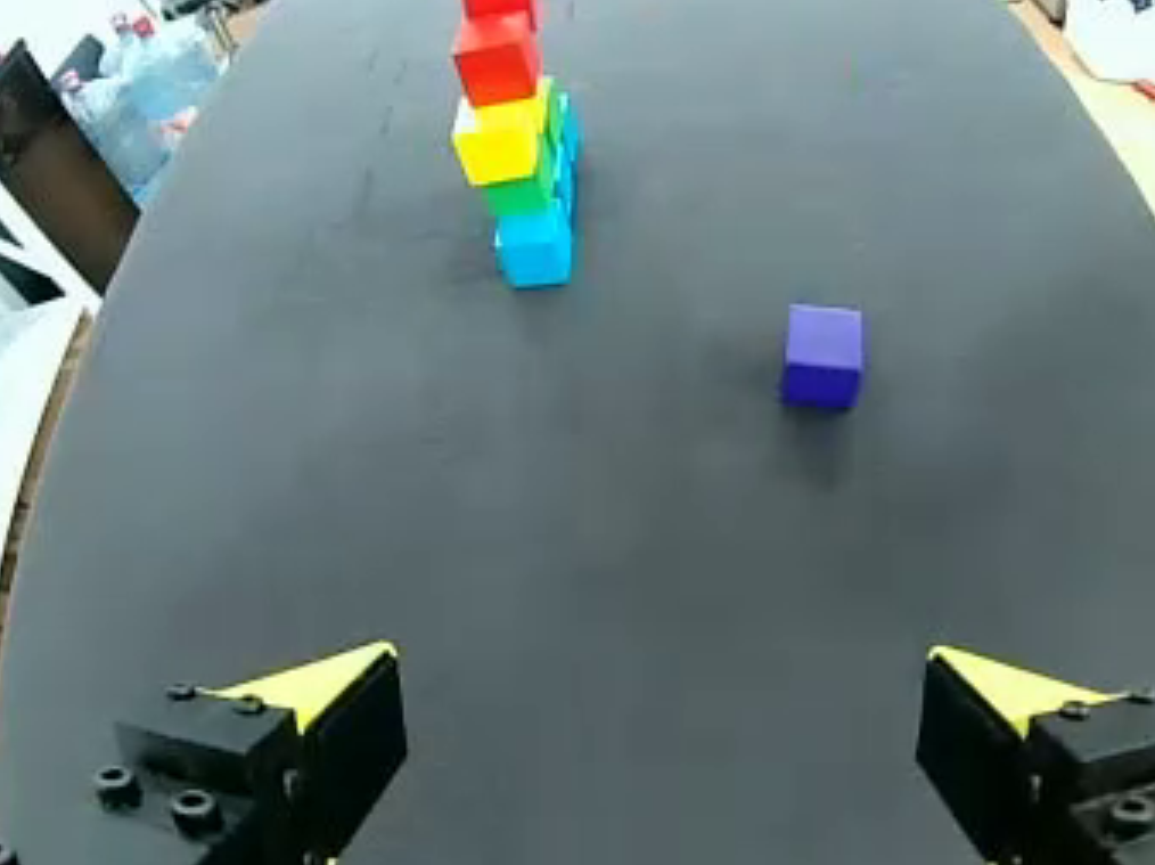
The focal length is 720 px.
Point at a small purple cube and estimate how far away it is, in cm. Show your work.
Pixel: (825, 336)
Edge pixels: (820, 404), (828, 309)
Size in the image = √((828 − 820)² + (404 − 309)²) = 95 px
True size ≈ 3.9 cm
Distance = focal length × true size ÷ size in the image = 720 × 3.9 ÷ 95 = 29.6 cm
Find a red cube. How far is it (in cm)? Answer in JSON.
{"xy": [500, 63], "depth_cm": 26.9}
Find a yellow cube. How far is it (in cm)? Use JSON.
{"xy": [493, 138], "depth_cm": 28.3}
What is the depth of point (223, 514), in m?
0.300
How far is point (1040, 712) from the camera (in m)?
0.075
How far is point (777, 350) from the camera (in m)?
0.314
